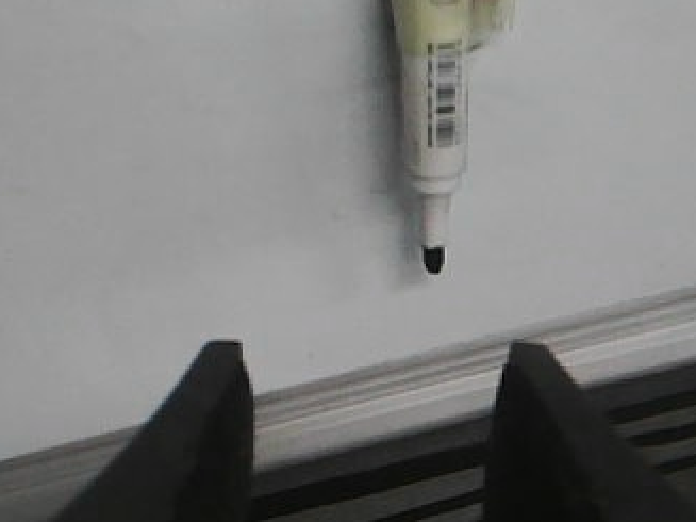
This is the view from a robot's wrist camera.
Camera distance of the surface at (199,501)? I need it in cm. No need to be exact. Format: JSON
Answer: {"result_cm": 10}
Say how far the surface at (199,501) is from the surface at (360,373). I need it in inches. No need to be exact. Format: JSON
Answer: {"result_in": 7}
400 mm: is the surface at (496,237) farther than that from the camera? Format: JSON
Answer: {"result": false}
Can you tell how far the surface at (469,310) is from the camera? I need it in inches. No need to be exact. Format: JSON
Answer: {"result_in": 11}
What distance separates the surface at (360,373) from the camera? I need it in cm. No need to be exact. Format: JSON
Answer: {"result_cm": 27}
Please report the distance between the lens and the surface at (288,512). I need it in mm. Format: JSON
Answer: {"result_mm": 413}
